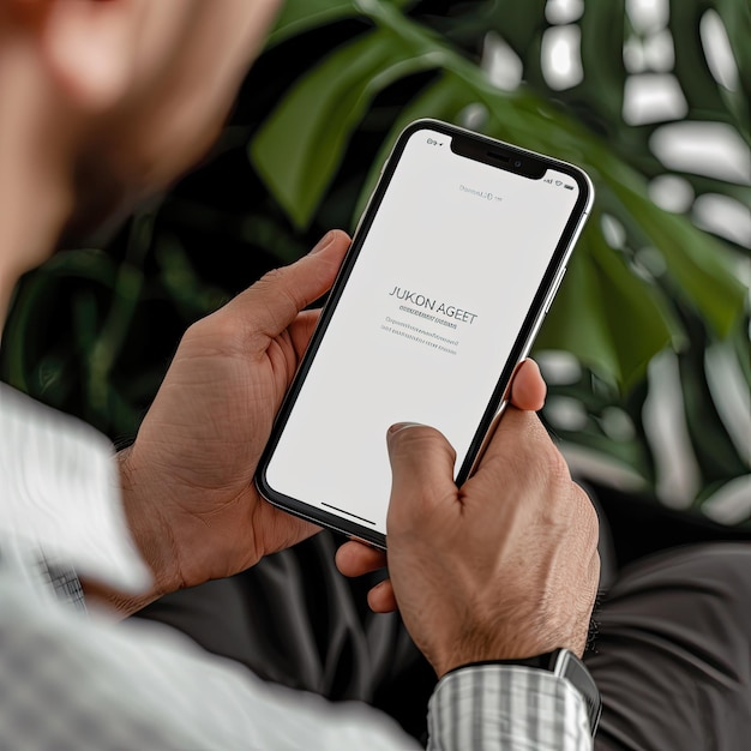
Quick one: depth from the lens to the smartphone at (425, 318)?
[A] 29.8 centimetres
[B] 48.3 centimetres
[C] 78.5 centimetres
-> [B]
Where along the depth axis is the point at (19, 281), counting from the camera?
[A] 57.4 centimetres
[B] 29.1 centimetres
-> [A]
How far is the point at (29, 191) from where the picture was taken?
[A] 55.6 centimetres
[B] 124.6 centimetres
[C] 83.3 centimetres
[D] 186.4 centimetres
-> [A]
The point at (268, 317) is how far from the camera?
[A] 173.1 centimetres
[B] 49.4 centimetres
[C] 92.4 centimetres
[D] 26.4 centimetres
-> [B]
